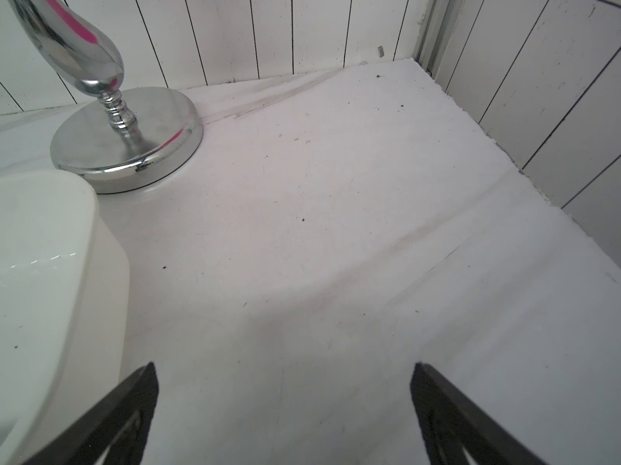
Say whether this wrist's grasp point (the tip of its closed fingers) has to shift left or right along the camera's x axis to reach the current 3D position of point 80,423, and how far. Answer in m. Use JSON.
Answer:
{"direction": "left", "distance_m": 0.051}

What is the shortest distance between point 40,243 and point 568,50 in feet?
1.469

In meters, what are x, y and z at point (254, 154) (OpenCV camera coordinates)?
(-0.060, -0.076, 0.269)

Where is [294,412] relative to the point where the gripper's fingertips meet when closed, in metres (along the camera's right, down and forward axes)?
(0.001, 0.038, 0.042)

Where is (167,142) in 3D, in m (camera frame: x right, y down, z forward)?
(-0.140, -0.081, 0.240)

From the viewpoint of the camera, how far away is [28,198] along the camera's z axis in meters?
0.151

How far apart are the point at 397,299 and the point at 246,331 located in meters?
0.101

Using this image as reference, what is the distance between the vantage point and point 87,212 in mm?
131

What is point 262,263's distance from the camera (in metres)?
0.189

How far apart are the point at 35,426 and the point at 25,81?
448 millimetres

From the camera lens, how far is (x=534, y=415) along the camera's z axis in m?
0.148

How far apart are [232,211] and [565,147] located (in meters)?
0.294

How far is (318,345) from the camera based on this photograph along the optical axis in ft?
0.519

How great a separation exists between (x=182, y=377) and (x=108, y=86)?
0.236 m

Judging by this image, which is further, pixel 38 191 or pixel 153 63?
pixel 153 63

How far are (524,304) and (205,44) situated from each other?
42.9 cm

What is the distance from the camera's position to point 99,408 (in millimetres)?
68

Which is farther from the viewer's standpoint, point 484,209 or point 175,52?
point 175,52

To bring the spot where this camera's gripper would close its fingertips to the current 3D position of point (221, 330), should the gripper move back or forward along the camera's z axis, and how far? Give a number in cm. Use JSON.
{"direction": "forward", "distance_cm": 6.3}

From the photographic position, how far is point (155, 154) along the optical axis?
230 millimetres

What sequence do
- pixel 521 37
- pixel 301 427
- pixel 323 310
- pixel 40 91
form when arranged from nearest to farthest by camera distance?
pixel 301 427 → pixel 323 310 → pixel 521 37 → pixel 40 91

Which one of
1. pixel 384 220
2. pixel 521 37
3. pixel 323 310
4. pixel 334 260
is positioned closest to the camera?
pixel 323 310

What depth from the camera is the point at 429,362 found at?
15.9cm

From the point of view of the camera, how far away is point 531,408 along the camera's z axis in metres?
0.150

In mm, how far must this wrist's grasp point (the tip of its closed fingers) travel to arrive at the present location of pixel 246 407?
60

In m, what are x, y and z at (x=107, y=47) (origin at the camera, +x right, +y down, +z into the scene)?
(-0.173, -0.147, 0.205)

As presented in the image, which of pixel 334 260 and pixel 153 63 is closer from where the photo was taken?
pixel 334 260
